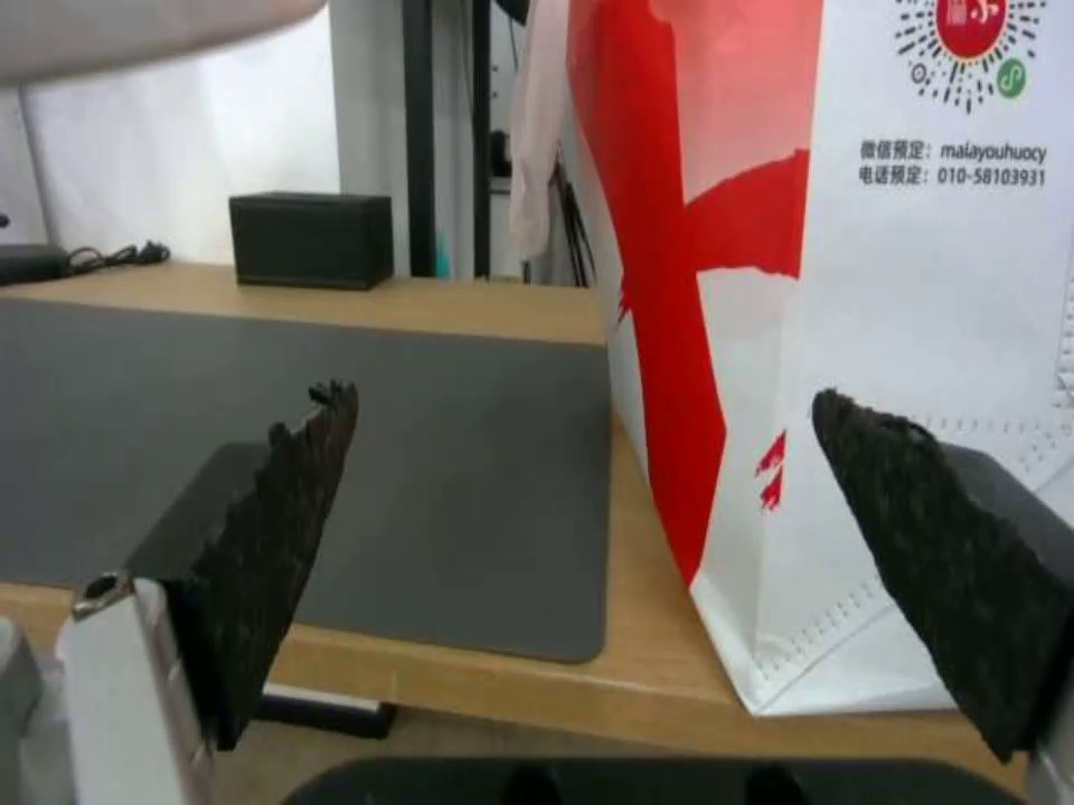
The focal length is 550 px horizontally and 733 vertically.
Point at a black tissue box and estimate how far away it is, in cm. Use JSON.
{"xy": [297, 238], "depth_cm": 79.2}
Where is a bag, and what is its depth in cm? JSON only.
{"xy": [826, 188], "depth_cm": 18.8}
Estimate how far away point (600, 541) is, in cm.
33.7
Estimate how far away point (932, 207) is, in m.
0.185
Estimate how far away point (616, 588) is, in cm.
30.7
